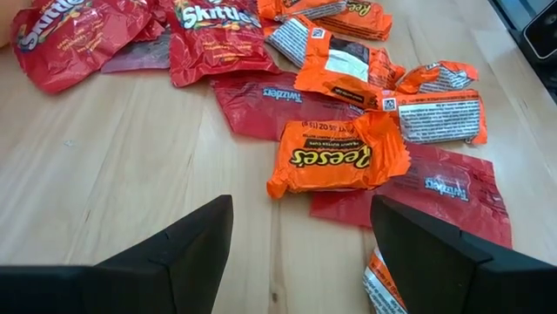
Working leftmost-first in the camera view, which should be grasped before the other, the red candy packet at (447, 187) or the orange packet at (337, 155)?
the orange packet

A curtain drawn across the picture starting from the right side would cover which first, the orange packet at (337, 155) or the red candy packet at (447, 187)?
the red candy packet

